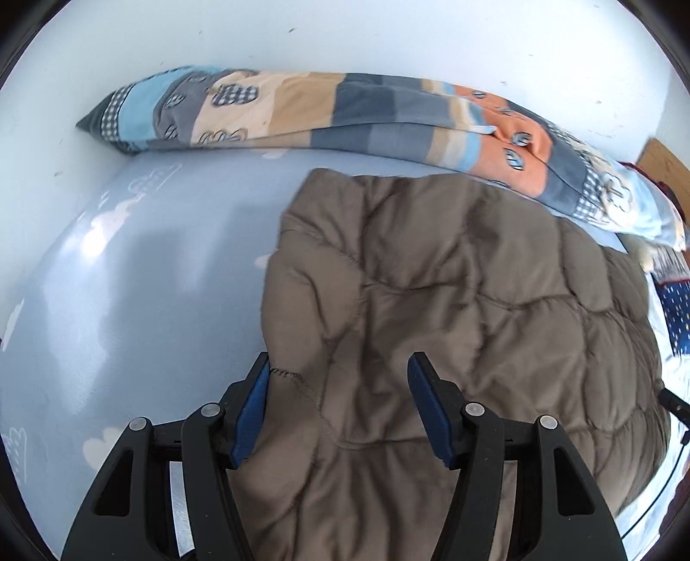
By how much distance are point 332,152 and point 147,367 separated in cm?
46.8

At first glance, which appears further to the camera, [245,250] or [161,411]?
[245,250]

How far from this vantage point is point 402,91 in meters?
0.408

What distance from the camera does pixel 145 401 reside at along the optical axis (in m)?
0.186

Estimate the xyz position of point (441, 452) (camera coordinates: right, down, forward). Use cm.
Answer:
(3.0, 4.9, 6.5)

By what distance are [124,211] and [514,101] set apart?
1.153m

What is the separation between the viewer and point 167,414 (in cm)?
18.4

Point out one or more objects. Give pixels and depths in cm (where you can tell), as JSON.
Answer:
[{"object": "brown quilted garment", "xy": [453, 281]}, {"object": "rolled patchwork blanket", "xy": [345, 108], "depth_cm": 40.3}, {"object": "light-blue bed sheet", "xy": [151, 281], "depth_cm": 26.8}]

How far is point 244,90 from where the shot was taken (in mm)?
388

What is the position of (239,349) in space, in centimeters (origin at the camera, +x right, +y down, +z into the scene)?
(-9.6, 5.6, 23.1)

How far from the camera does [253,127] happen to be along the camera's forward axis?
1.369ft

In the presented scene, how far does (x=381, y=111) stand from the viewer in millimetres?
399

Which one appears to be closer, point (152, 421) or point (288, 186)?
point (152, 421)

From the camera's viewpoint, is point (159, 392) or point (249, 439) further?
point (159, 392)

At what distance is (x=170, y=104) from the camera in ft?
1.130

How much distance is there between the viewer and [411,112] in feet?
1.305

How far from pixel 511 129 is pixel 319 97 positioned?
15.31 inches

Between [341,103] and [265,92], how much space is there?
0.152 meters
